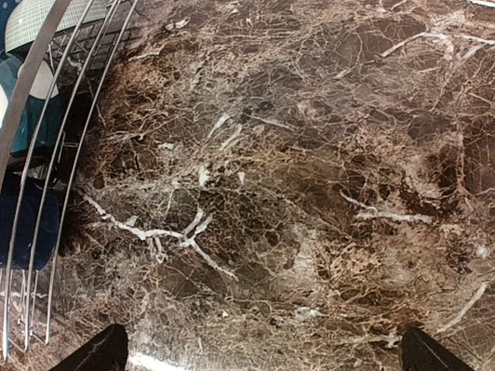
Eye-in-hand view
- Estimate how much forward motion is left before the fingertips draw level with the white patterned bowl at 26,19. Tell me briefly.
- 17 cm forward.
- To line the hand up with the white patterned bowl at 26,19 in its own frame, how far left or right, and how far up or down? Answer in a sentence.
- Move 20 cm to the left and 13 cm up.
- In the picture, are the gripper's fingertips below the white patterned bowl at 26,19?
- Yes.
